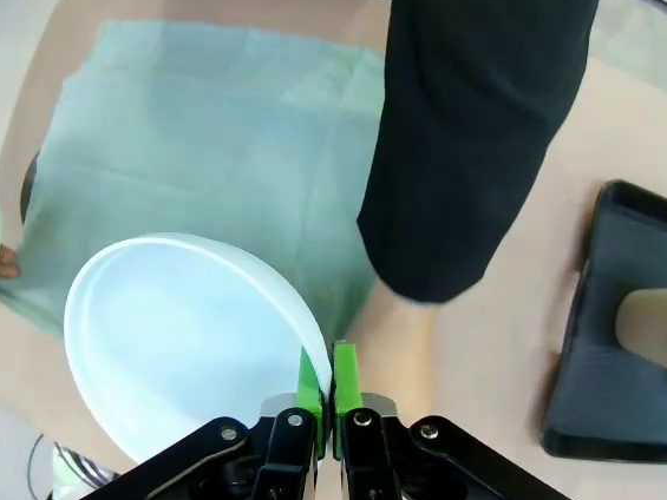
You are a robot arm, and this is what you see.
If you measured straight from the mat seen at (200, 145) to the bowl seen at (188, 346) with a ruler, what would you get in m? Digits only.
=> 0.291
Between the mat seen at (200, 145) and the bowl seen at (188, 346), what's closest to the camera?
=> bowl
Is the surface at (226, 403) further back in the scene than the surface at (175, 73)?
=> no
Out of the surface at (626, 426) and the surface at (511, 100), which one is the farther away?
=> surface at (626, 426)
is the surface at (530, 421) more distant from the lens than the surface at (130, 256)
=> yes
